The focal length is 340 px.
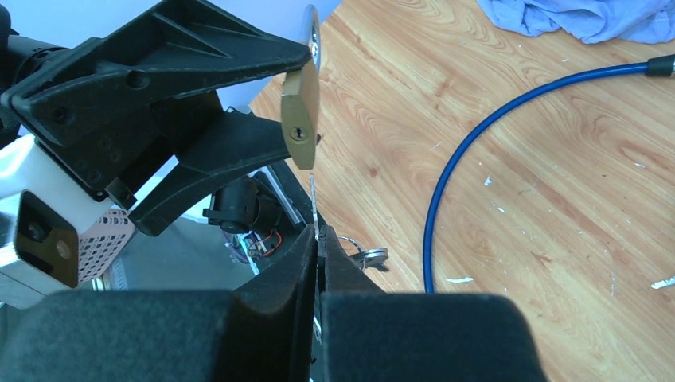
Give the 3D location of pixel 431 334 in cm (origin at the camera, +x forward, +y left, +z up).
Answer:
(3.2, -0.9, -1.4)

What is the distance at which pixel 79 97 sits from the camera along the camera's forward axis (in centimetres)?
14.0

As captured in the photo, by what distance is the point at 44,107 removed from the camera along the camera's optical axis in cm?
13.3

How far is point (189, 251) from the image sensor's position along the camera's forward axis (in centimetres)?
73.0

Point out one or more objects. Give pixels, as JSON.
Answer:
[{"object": "silver key", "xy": [314, 203]}]

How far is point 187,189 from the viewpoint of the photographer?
208 mm

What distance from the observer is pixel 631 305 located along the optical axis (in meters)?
0.357

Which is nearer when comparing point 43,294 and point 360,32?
point 43,294

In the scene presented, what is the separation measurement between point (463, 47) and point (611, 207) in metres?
0.307

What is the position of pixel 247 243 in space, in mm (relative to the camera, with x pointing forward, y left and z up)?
(649, 166, -103)

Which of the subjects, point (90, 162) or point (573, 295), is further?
point (573, 295)

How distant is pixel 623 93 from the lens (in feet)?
1.346

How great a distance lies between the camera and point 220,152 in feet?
0.719

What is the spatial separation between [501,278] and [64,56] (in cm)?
46.1

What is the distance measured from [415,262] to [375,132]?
0.223 meters

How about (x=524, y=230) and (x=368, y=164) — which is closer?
(x=524, y=230)

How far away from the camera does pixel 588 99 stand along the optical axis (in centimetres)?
42.8

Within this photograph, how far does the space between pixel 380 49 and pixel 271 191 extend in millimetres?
327
